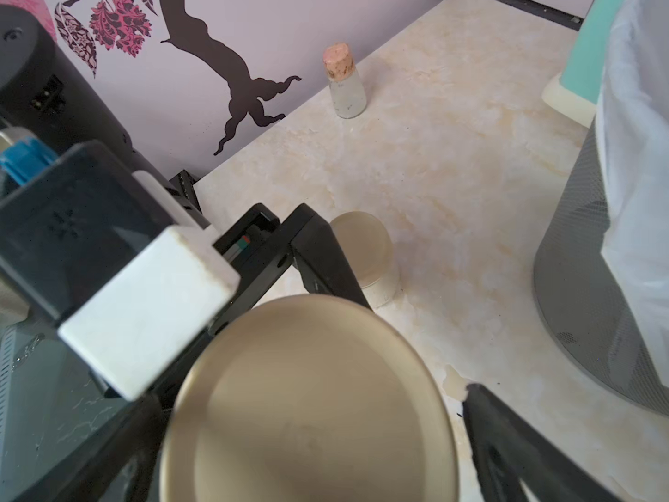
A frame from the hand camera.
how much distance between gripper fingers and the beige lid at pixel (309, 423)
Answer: Roughly 6 millimeters.
